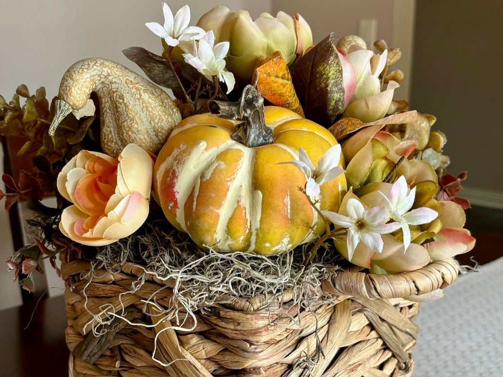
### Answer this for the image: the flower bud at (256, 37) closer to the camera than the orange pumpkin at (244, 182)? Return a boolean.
False

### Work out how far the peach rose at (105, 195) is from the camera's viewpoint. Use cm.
About 53.1 cm.

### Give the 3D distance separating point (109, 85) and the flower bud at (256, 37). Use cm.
About 10.7 cm.

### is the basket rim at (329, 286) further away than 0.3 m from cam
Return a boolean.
True

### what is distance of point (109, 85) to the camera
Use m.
About 0.551 m.

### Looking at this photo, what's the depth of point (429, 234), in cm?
About 52.4 cm.

